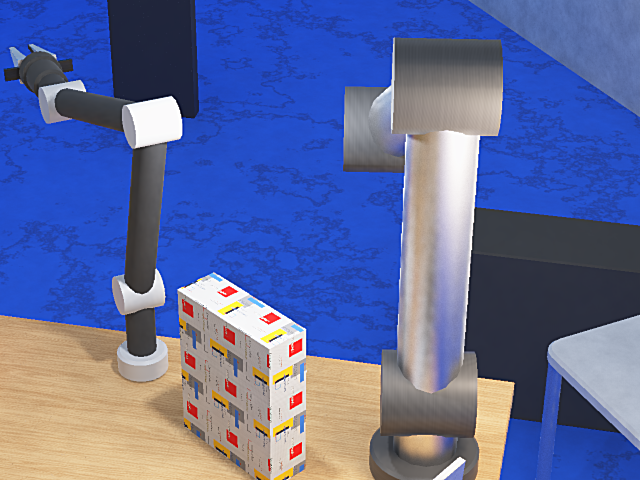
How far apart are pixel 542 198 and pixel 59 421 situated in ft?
7.84

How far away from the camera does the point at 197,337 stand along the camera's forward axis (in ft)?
6.21

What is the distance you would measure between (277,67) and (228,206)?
0.90m

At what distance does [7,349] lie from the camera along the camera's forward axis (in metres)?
2.15

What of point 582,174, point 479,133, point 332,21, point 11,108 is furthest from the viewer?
point 332,21

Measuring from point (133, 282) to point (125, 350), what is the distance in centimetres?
13.2

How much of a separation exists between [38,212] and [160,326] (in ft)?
2.15

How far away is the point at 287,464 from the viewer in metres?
1.90

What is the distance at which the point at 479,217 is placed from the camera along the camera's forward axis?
3.25 m

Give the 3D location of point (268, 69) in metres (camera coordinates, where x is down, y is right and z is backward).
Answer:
(-0.549, -0.166, -4.862)

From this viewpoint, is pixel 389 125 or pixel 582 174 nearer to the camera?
pixel 389 125

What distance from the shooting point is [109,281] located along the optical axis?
12.441 feet

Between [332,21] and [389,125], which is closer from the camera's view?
[389,125]

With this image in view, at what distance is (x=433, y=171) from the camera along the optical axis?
166.3 centimetres

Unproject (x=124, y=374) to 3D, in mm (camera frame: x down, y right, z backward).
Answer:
(186, -270, -2085)

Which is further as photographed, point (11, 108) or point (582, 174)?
point (11, 108)

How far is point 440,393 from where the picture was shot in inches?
71.78

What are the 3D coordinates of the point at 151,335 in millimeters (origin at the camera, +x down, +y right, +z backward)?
(131, -231, -2066)

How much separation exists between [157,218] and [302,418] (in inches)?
12.33

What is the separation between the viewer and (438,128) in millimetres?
1629

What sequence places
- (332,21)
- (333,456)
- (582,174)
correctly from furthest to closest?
(332,21) → (582,174) → (333,456)

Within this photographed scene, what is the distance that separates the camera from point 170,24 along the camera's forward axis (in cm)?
441.0

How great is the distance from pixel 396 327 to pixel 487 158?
907 millimetres
